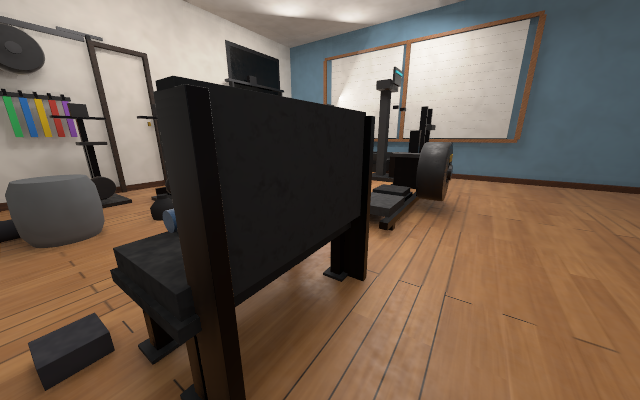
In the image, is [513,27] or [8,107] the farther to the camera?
[513,27]

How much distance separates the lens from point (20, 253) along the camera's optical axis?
1836 millimetres

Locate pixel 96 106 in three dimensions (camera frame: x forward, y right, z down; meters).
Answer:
(3.450, -3.301, -1.381)

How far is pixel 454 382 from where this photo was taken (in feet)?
2.834

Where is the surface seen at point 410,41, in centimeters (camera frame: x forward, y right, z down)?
(476.3, 184.5, -323.1)

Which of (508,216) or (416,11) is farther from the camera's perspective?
(416,11)

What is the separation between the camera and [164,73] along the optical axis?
4.100m

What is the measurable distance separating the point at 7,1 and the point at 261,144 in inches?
178.82

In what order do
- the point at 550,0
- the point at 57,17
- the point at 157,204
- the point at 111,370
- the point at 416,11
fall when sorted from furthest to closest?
the point at 416,11 > the point at 550,0 > the point at 57,17 > the point at 157,204 > the point at 111,370

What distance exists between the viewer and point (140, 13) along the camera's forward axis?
3712mm

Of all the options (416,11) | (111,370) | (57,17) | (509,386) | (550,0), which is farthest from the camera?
(416,11)

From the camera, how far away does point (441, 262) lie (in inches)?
66.03

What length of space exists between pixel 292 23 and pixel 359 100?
2.176m

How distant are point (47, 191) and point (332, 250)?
2268mm

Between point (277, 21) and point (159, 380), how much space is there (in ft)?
19.865

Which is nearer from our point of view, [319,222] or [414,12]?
[319,222]

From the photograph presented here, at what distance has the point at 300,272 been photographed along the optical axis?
1.563 m

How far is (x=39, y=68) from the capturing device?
2.821m

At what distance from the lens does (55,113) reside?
3061 mm

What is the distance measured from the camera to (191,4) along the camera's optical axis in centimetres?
429.3

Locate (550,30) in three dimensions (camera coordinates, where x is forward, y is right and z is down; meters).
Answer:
(3.718, 3.669, -2.698)

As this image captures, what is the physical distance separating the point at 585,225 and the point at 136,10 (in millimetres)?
6552

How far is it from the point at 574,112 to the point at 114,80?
7.264 metres
